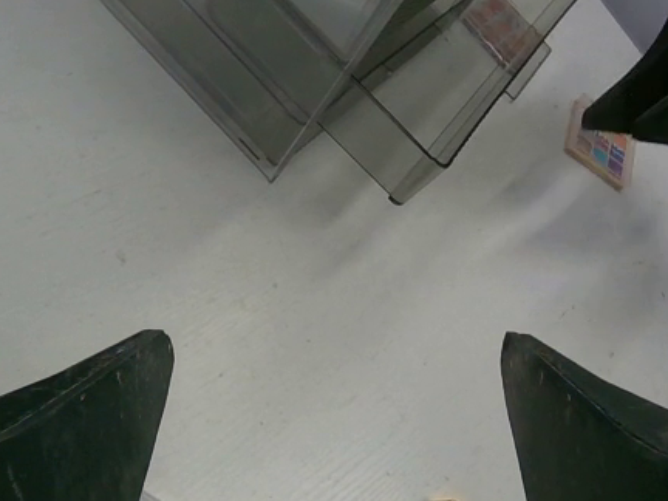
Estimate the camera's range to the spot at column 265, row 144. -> 39.0 cm.
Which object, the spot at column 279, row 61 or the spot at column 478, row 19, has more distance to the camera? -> The spot at column 478, row 19.
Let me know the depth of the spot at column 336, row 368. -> 36.5 cm.
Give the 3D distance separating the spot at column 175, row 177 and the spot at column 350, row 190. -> 11.8 cm.
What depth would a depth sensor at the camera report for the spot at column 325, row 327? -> 37.4 cm.
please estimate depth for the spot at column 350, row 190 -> 42.2 cm.
